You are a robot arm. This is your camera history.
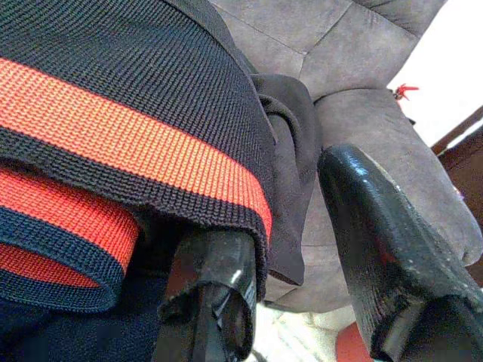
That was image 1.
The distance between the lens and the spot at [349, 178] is 8 cm.
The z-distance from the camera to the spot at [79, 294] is 9 cm.
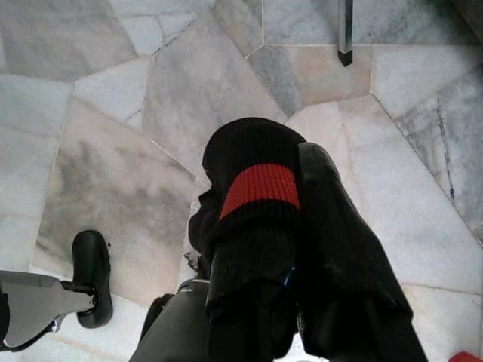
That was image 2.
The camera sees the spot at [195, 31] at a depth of 68 cm.
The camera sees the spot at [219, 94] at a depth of 67 cm.
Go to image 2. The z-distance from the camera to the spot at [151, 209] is 64 cm.
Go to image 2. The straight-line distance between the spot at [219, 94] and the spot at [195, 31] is 16 cm.
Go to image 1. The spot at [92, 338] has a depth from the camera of 9 cm.
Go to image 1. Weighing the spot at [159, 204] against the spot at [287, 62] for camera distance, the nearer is the spot at [159, 204].
